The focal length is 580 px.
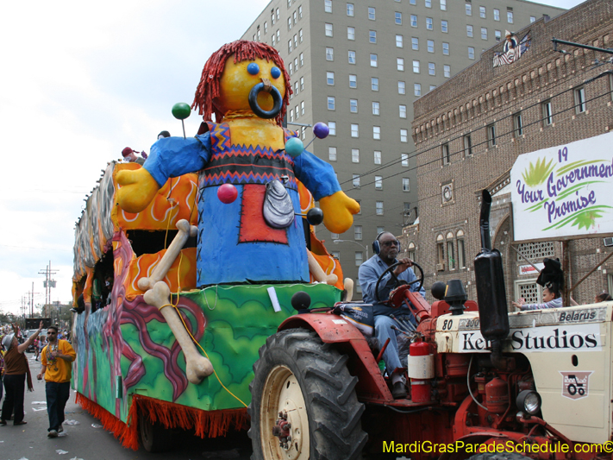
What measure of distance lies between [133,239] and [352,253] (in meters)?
45.7

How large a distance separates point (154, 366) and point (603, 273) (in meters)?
21.4

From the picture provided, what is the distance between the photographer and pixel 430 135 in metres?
34.4

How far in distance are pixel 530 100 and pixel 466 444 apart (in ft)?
89.6

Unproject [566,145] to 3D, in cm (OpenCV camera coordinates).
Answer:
(350, -114, 779)

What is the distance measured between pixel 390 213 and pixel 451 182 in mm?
22343

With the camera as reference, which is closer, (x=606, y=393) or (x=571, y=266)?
(x=606, y=393)

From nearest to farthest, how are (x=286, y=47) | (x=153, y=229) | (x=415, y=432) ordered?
(x=415, y=432)
(x=153, y=229)
(x=286, y=47)

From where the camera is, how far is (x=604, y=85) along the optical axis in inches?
943

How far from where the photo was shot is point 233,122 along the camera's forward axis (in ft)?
23.4

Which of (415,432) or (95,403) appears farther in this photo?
(95,403)

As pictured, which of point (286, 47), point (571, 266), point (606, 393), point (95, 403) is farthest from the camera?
point (286, 47)

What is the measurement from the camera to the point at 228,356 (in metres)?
6.02

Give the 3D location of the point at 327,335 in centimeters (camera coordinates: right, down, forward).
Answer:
(15, 79, 435)

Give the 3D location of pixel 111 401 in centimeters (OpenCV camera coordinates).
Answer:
(-252, 222, 754)

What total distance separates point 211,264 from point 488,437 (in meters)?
4.07

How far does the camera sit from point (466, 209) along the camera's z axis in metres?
31.3

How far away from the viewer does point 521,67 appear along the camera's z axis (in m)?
28.2

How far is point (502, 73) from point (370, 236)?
25.8 metres

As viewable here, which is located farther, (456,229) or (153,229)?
(456,229)

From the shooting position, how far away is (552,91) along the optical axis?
87.5ft

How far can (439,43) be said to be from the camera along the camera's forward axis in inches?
2315

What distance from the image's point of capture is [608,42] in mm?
23990
